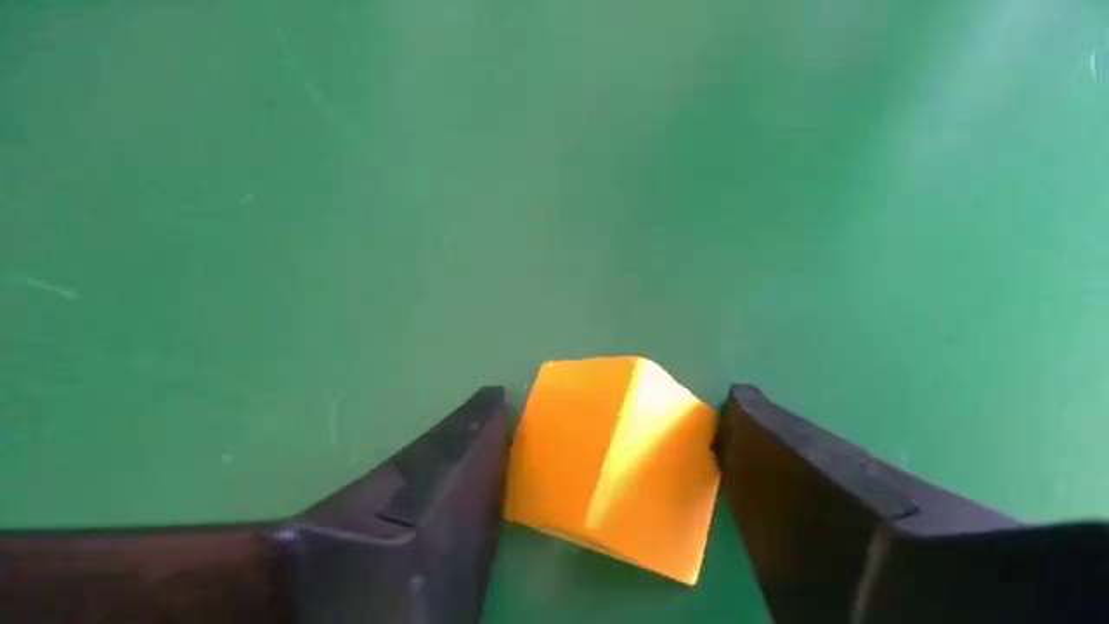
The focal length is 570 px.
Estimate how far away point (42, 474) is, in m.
0.097
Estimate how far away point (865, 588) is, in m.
0.061
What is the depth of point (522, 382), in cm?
10.5
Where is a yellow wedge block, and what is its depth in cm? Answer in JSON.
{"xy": [616, 467], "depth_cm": 9.2}
